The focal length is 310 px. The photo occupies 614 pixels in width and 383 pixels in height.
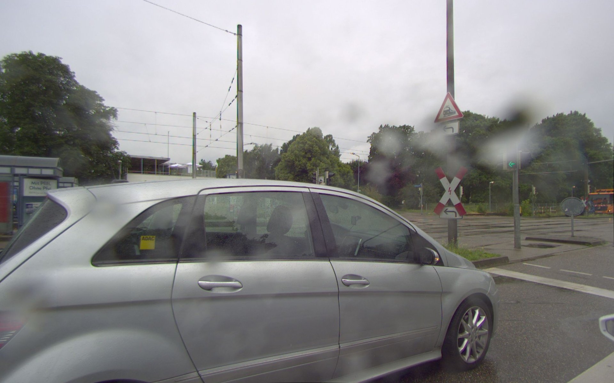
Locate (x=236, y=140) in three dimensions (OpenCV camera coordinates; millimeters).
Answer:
(-3886, -2747, 16795)

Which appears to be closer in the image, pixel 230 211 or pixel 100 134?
pixel 230 211

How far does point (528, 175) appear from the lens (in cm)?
6729

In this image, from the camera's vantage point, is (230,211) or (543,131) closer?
(230,211)

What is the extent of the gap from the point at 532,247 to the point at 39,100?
4684 cm

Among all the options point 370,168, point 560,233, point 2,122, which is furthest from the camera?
point 370,168

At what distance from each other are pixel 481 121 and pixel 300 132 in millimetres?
58937

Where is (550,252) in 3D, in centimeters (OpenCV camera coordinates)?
(646, 150, 843)

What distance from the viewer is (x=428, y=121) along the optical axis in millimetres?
8613

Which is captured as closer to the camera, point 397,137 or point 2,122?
point 2,122

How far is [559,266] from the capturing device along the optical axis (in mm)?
6708

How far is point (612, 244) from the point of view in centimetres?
967

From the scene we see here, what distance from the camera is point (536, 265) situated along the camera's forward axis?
270 inches

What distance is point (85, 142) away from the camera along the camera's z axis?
38946 millimetres

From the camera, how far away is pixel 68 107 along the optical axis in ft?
126

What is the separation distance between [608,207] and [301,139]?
160 ft

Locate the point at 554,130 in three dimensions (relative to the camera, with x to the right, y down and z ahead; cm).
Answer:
(5620, -1405, 7205)

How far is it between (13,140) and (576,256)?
48297 millimetres

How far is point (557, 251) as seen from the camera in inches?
332

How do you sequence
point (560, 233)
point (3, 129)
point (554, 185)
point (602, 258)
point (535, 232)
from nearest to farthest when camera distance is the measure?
point (602, 258), point (560, 233), point (535, 232), point (3, 129), point (554, 185)

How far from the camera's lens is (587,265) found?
22.0ft

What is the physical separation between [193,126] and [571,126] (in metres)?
80.6

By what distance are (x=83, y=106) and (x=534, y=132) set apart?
8141 cm
